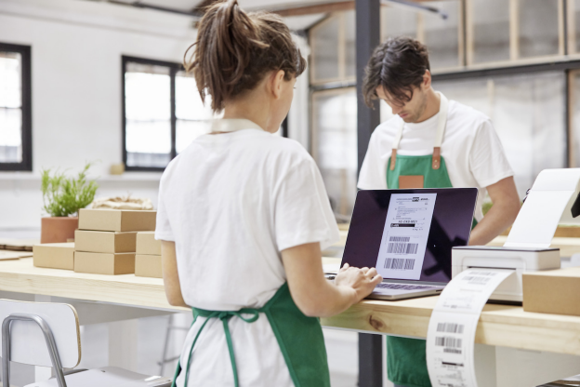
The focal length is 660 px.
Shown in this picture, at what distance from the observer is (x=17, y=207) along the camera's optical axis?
698cm

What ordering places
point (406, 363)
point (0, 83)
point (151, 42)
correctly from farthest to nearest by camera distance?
point (151, 42), point (0, 83), point (406, 363)

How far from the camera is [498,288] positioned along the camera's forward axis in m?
1.24

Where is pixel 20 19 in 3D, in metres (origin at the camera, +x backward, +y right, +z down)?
(-7.03, -2.87, -1.86)

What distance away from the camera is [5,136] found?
23.0 feet

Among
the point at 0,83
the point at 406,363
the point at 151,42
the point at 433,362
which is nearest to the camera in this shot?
the point at 433,362

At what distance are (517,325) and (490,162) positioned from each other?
109cm

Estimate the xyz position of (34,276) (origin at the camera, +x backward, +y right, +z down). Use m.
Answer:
(-2.07, -0.80, 0.26)

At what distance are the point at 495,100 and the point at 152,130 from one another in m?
4.19

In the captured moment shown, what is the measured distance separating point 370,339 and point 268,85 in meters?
1.53

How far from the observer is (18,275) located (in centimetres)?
212

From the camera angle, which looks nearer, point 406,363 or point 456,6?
point 406,363

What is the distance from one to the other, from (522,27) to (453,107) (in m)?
5.97

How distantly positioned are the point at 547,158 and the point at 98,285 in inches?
258

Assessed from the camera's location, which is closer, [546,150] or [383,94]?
[383,94]

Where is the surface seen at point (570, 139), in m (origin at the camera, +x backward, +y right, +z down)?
(-7.29, 3.10, -0.60)

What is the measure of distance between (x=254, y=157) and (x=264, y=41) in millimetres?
216

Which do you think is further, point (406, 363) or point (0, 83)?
point (0, 83)

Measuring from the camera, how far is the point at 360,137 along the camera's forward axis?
2.69 metres

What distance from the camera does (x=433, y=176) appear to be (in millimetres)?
2203

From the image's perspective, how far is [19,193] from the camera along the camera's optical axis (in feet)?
23.0

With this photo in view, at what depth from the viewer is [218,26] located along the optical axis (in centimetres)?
117

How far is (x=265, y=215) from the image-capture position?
45.3 inches
